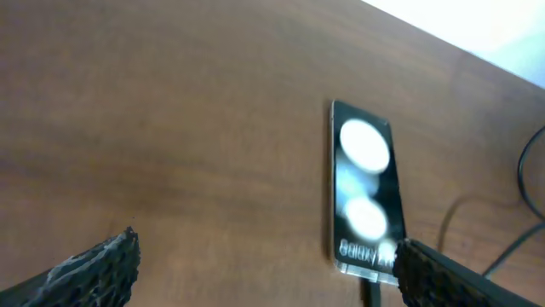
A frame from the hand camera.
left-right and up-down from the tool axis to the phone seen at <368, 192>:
Right by 3.3 inches, down by 2.5 inches
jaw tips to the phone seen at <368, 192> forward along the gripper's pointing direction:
5.2 inches
